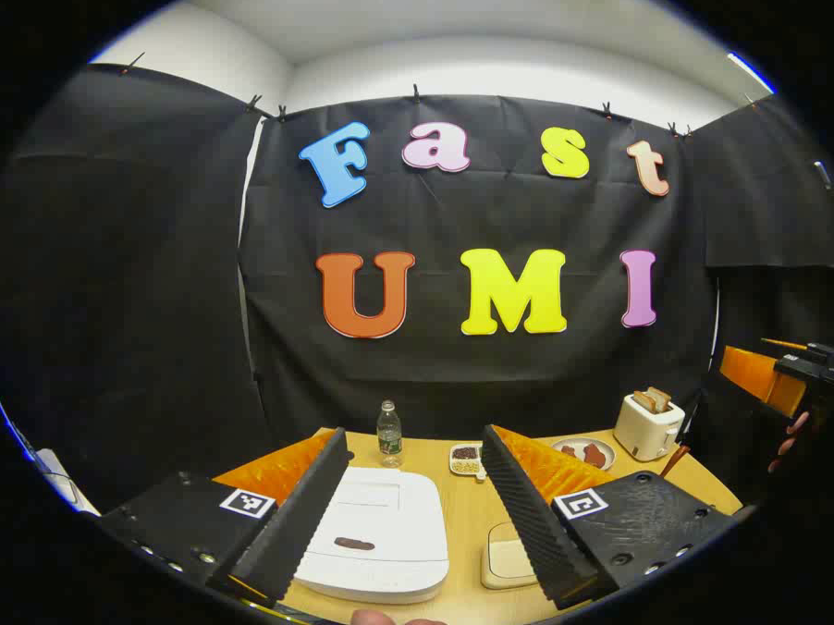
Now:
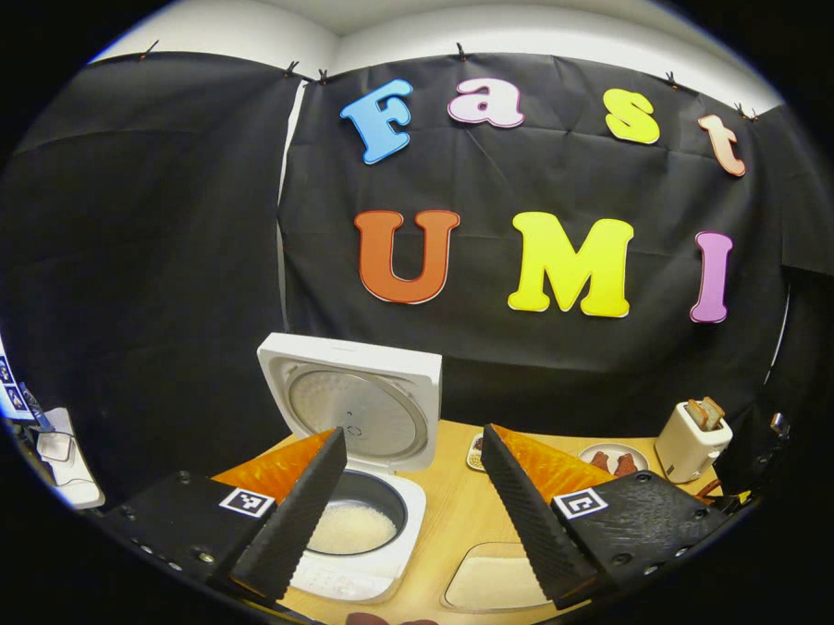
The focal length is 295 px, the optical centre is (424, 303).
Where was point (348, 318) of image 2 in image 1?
[313, 355]
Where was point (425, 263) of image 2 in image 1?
[386, 300]
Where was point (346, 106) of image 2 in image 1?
[305, 147]
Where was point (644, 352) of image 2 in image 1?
[587, 359]
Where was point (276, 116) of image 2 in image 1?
[238, 154]
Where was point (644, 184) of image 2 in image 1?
[574, 215]
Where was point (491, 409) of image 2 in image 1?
[456, 424]
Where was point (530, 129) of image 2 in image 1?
[474, 172]
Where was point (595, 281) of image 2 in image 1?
[535, 304]
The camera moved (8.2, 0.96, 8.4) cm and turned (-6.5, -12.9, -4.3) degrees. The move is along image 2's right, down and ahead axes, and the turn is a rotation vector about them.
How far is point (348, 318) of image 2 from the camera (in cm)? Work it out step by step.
In image 1: (313, 355)
Lens distortion: too large to triangulate
Estimated depth ≈ 88.9 cm
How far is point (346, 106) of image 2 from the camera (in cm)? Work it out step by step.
In image 1: (305, 147)
Lens distortion: too large to triangulate
Estimated depth ≈ 80.2 cm
